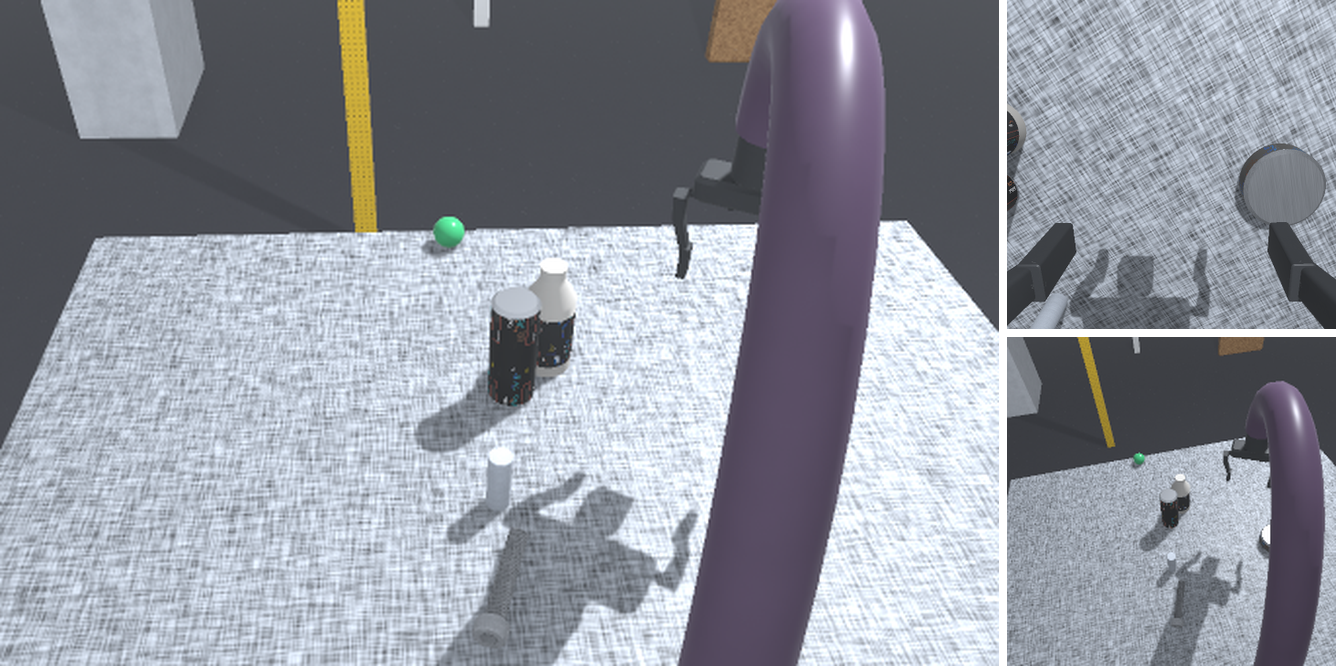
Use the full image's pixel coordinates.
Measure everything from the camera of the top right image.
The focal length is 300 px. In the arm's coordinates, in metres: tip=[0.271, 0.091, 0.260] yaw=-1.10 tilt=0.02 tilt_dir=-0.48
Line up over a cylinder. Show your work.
Cylinder: pixel (1051, 312)
Going straight down, the gripper lands at: (1179, 148)
Offset right in the image ≈ -0.150 m
Offset up in the image ≈ -0.187 m
Image right, in the arm's axes = (cos(yaw), sin(yaw)) = (cos(-1.10), sin(-1.10)) = (0.454, -0.891)
Image up, in the arm's axes = (-sin(yaw), cos(yaw)) = (0.891, 0.454)
Move = offset right × image right + offset up × image up = -0.150 × (0.454, -0.891) + (-0.187) × (0.891, 0.454) = (-0.235, 0.049) m
New position = tip + move = (0.271, 0.091) + (-0.235, 0.049) = (0.036, 0.140) m
Distance to move = √((-0.235)² + 0.049²) = 0.240 m
Lined up before moving (within 0.02 m)? 0.240 ≥ 0.02, so no
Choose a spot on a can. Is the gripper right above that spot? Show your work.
Can: pixel (1282, 183)
Going straight down, the gripper lands at: (1179, 148)
Offset right in the image ≈ 0.104 m
Offset up in the image ≈ -0.028 m
Image right, in the arm's axes = (cos(yaw), sin(yaw)) = (cos(-1.10), sin(-1.10)) = (0.454, -0.891)
Image up, in the arm's axes = (-sin(yaw), cos(yaw)) = (0.891, 0.454)
Move = offset right × image right + offset up × image up = 0.104 × (0.454, -0.891) + (-0.028) × (0.891, 0.454) = (0.022, -0.105) m
New position = tip + move = (0.271, 0.091) + (0.022, -0.105) = (0.293, -0.014) m
Distance to move = √(0.022² + (-0.105)²) = 0.107 m
Lined up (within 0.02 m)? 0.107 ≥ 0.02, so no
